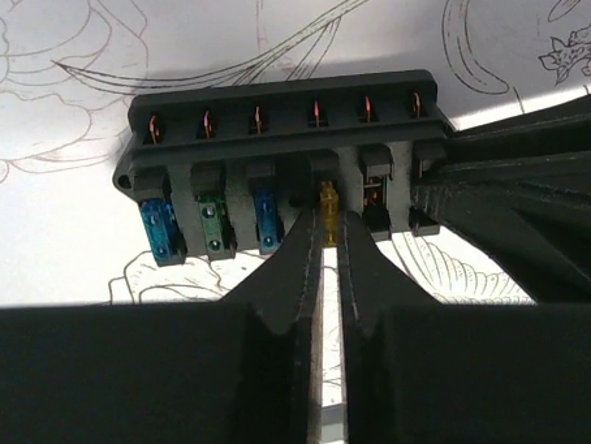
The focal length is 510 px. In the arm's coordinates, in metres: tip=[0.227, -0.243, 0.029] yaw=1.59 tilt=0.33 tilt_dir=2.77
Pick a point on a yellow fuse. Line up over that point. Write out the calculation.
Yellow fuse: at (329, 201)
Spot straight below the gripper: (316, 219)
Error right in the image: about 0.003 m
Error up in the image: about 0.008 m
Image right, in the arm's axes = (cos(yaw), sin(yaw)) = (cos(1.59), sin(1.59)) = (-0.019, 1.000)
Image up, in the arm's axes = (-sin(yaw), cos(yaw)) = (-1.000, -0.019)
Move = error right * image right + error up * image up = 0.003 * (-0.019, 1.000) + 0.008 * (-1.000, -0.019) = (-0.008, 0.003) m
Target = tip + move = (0.227, -0.243) + (-0.008, 0.003) = (0.219, -0.240) m
Distance to move = sqrt((-0.008)^2 + 0.003^2) = 0.009 m
Lined up before the move (within 0.02 m)? 0.009 < 0.02, so yes
